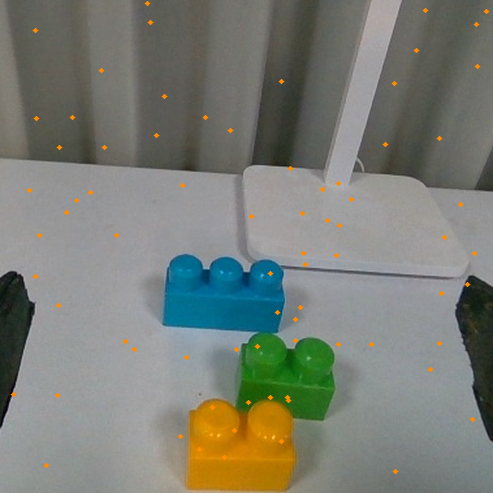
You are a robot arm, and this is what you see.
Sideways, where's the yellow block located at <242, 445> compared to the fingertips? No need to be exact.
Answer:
Close to 2 cm to the right.
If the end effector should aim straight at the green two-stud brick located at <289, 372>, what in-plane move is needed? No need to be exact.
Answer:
Adjust 6 cm to the right and 21 cm down.
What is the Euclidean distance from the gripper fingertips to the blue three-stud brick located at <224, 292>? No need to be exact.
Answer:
Distance is 31 cm.
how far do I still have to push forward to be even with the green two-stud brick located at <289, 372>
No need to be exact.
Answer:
16 cm more.
